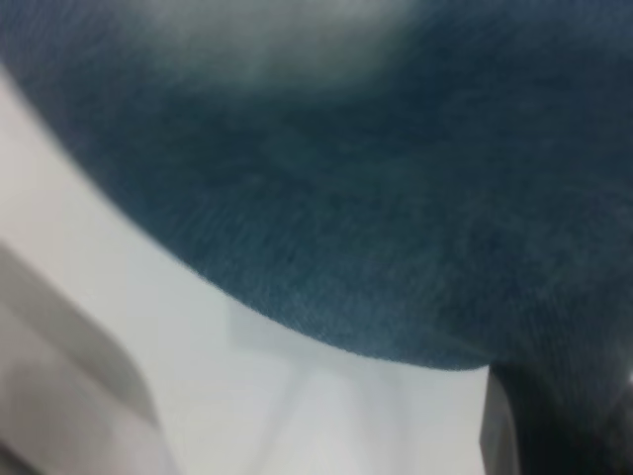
The spot at <143, 282> sits 222 mm from the camera.
The spot at <295, 361> is at a depth of 231 mm.
The camera's distance to the spot at <215, 395> comes out to 229 mm.
Taking depth into account, the spot at <441, 407> and the spot at <95, 250> are 143 mm apart.
Straight-line distance, the spot at <208, 435> to the spot at <295, 361>: 44 mm.
